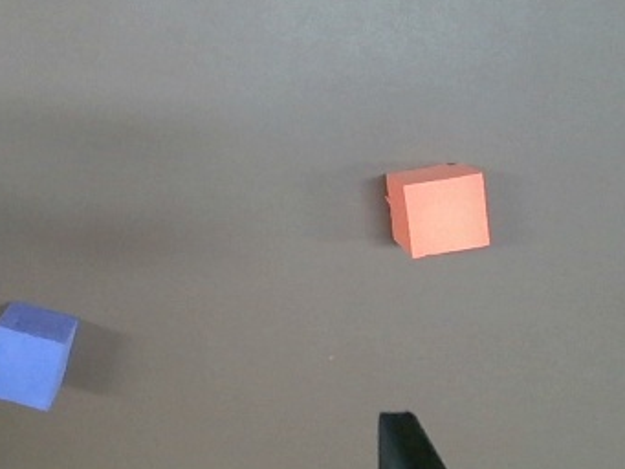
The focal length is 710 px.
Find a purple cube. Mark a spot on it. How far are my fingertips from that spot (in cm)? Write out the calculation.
Where the fingertips would meet: at (172, 424), depth: about 16.4 cm
Purple cube: at (30, 356), depth: about 56.8 cm
Forward = object depth - fingertip depth = 56.8 - 16.4 = 40.4 cm
Right of the fingertips: about -14.1 cm
Down from the fingertips: about 9.3 cm
Distance = sqrt(forward^2 + right^2 + down^2) = sqrt(40.4^2 + (-14.1)^2 + 9.3^2) = 43.8 cm
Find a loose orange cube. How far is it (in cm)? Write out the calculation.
Pixel: (440, 213)
Edges: (388, 217), (486, 202)
Apparent span = sqrt((486 - 388)^2 + (217 - 202)^2) = 99 px
Physical span: about 7.7 cm
Depth = focal length * physical span / apparent span = 710 * 7.7 / 99 = 55.2 cm
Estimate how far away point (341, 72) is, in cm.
58.6
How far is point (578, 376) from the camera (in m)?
0.63
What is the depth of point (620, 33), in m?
0.58
